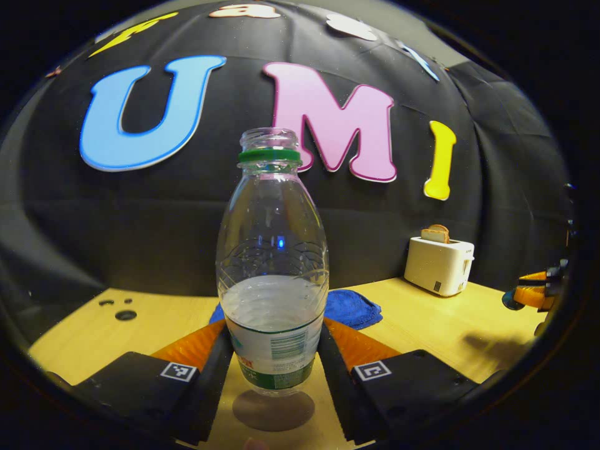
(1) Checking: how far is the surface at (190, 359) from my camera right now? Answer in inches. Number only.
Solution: 2.6
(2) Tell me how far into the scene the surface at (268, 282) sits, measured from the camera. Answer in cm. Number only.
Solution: 8.2
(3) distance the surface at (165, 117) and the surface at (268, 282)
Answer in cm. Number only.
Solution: 37.8
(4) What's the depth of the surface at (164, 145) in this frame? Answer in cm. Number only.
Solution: 26.7
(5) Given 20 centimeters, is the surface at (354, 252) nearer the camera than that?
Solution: no
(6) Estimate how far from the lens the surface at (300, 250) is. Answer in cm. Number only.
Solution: 8.6
